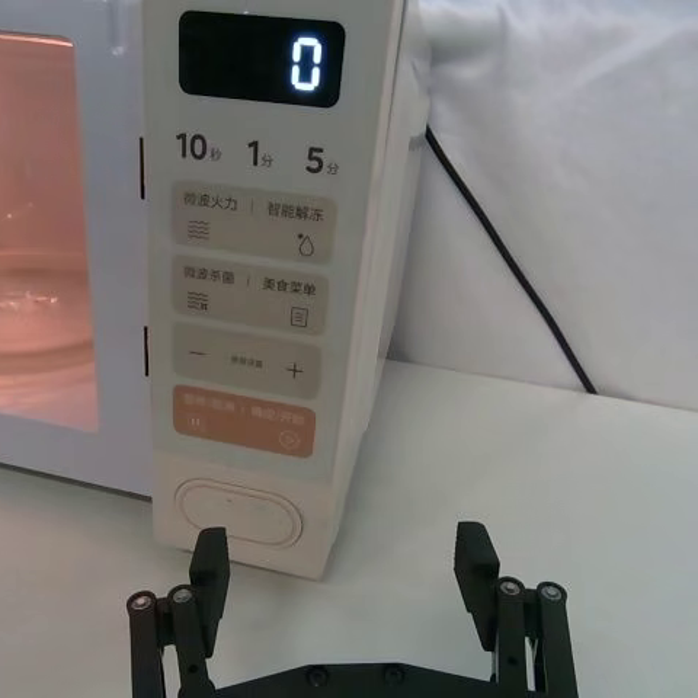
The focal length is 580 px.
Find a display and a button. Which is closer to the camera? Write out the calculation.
Display: pixel (236, 57), depth ~ 17.5 cm
Button: pixel (259, 516), depth ~ 24.2 cm
Comparison: 17.5 < 24.2
Closer to the camera: display
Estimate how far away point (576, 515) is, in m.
0.329
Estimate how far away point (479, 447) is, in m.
0.388
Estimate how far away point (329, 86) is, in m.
0.173
